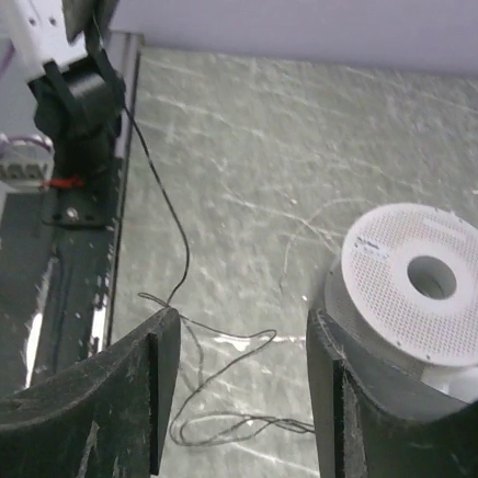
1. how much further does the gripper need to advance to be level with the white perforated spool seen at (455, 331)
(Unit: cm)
About 16.7 centimetres
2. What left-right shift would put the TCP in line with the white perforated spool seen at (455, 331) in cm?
19.5 centimetres to the right
